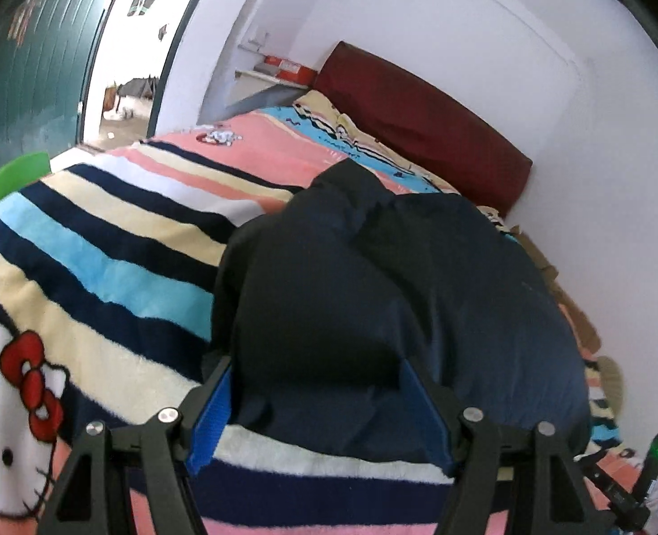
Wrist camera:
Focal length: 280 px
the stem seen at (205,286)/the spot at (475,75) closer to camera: Not found.
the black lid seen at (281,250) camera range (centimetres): Not visible.
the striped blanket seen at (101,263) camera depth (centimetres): 19
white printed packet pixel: Not found.
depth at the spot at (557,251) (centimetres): 105
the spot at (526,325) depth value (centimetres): 15
